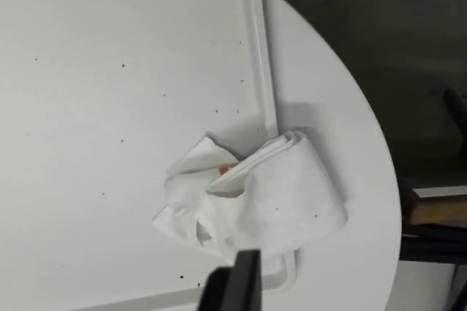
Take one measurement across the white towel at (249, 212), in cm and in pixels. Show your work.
Actual size: about 17.0 cm
Opposite edges: (203, 137), (278, 258)
Apparent size = sqrt((278 - 203)^2 + (258 - 137)^2) = 142 px
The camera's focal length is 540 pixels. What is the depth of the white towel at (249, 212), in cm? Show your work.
Depth = focal length * actual size / apparent size = 540 * 17.0 / 142 = 64.6 cm
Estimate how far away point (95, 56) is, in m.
0.535
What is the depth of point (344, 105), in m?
0.622
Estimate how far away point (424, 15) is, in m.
1.352
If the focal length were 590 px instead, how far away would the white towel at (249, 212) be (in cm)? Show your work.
Depth = focal length * actual size / apparent size = 590 * 17.0 / 142 = 70.6 cm
